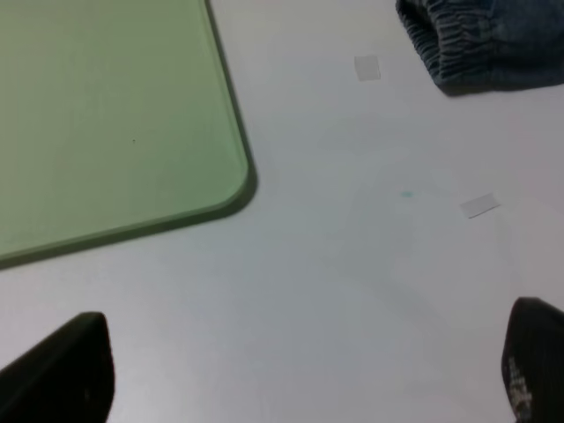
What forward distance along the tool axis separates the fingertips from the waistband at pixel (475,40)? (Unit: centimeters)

24.5 cm

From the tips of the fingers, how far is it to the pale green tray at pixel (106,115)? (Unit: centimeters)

25.7 cm

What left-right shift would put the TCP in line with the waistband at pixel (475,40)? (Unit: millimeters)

right 115 mm

